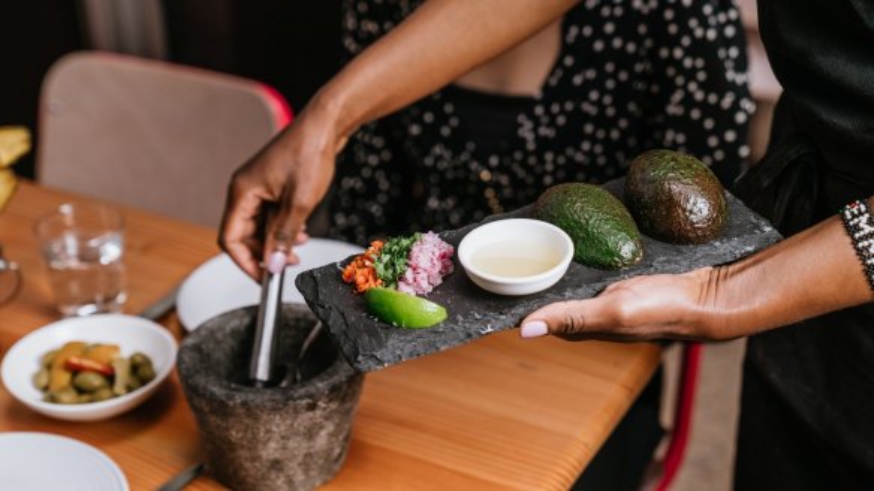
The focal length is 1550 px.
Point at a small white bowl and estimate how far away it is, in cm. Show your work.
Pixel: (515, 256)
Edge pixels: (458, 258), (572, 253)
Apparent size = sqrt((572 - 458)^2 + (258 - 253)^2) = 114 px
Physical size ≈ 9.0 cm
Distance from the camera = focal length * physical size / apparent size = 1550 * 9.0 / 114 = 122.4 cm
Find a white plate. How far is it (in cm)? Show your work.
Pixel: (241, 288)
Edge pixels: (177, 306), (362, 249)
Apparent size = sqrt((362 - 177)^2 + (306 - 249)^2) = 194 px
Physical size ≈ 20.2 cm
Distance from the camera = focal length * physical size / apparent size = 1550 * 20.2 / 194 = 161.4 cm
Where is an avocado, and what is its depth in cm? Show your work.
Pixel: (591, 225)
Edge pixels: (546, 190), (639, 259)
Apparent size = sqrt((639 - 546)^2 + (259 - 190)^2) = 116 px
Physical size ≈ 9.1 cm
Distance from the camera = focal length * physical size / apparent size = 1550 * 9.1 / 116 = 121.6 cm
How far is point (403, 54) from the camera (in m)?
1.516
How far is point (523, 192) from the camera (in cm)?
190.8
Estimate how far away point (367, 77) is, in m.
1.515
